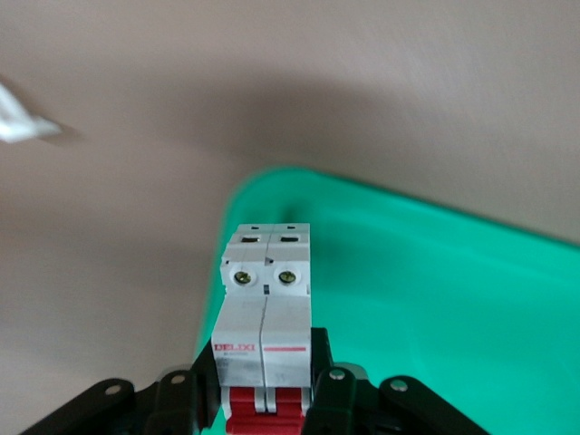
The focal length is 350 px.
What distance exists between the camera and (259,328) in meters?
0.130

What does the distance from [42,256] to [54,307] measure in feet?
0.140

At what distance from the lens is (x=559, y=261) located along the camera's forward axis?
0.181 metres

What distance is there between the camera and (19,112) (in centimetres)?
20.6

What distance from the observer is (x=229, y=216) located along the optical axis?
8.39 inches

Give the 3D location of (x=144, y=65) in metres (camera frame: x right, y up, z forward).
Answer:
(-0.081, 0.084, 0.191)

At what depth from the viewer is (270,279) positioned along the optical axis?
145 mm

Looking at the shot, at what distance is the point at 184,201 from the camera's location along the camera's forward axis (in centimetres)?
21.6

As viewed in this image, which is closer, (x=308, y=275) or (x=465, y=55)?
(x=308, y=275)

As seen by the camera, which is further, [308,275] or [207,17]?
[207,17]

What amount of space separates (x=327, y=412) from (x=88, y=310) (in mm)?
232

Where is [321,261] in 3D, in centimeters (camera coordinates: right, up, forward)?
(1.8, -2.6, 21.5)

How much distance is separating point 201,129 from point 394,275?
14.2 centimetres

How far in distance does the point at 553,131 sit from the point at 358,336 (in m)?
0.160

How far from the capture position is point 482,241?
0.596ft

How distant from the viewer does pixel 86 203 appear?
226 millimetres

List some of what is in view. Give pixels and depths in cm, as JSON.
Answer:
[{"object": "breaker", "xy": [265, 316], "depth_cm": 13.6}]

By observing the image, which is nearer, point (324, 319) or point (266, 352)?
point (266, 352)
